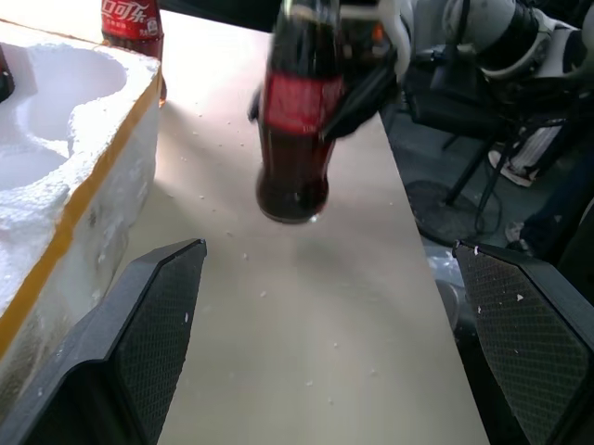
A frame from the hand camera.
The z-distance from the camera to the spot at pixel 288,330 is 0.24 metres.
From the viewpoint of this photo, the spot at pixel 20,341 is 0.13 metres away.
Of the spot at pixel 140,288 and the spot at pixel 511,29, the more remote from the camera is the spot at pixel 511,29.
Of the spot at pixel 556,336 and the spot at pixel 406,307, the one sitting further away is the spot at pixel 406,307.
